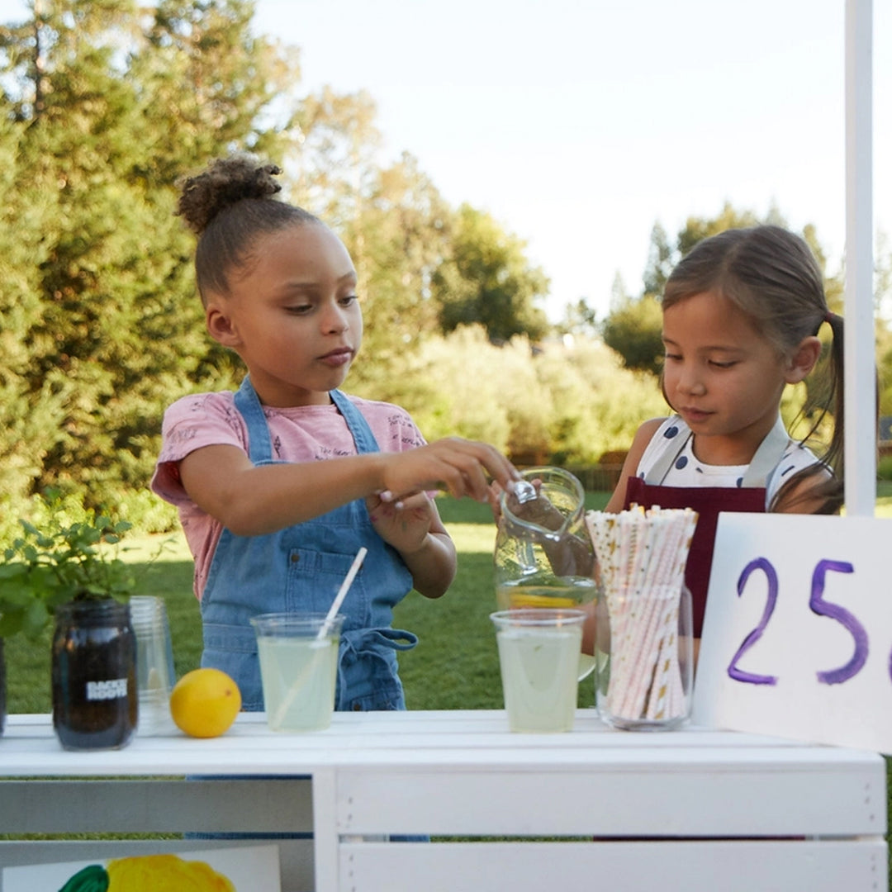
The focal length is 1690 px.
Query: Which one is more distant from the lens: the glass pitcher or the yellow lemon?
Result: The glass pitcher
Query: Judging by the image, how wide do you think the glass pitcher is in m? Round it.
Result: 0.1 m
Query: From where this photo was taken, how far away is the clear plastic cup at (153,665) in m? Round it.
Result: 1.9 m
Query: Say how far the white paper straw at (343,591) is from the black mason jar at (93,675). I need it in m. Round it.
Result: 0.3 m
